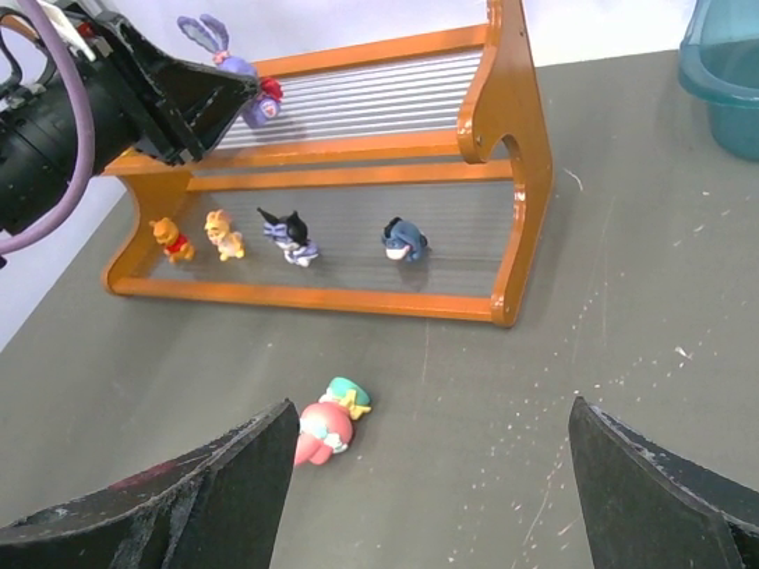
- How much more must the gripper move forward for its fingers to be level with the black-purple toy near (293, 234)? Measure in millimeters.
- 335 millimeters
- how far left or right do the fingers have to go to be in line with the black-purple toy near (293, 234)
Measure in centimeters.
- 14.2 centimeters left
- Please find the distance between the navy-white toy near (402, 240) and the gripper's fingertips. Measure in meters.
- 0.356 meters
